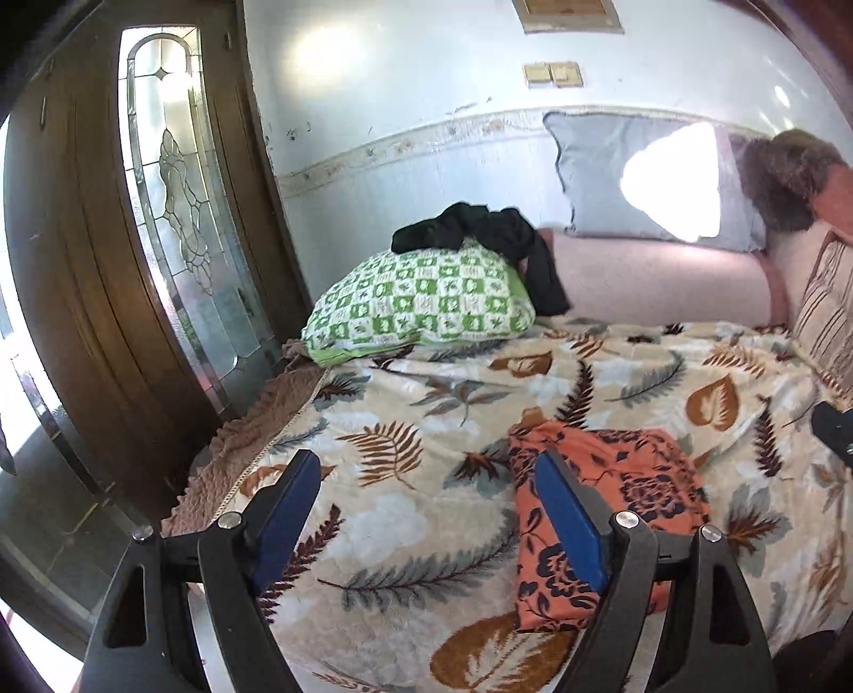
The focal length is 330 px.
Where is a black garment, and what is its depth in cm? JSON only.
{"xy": [505, 232], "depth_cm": 71.4}
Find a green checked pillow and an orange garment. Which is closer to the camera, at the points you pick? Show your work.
Green checked pillow: at (421, 297), depth ≈ 65.2 cm
Orange garment: at (641, 472), depth ≈ 30.2 cm
Comparison: 30.2 < 65.2
Closer to the camera: orange garment
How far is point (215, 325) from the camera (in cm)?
87.3
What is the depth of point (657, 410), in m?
0.44
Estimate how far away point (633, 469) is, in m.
0.32
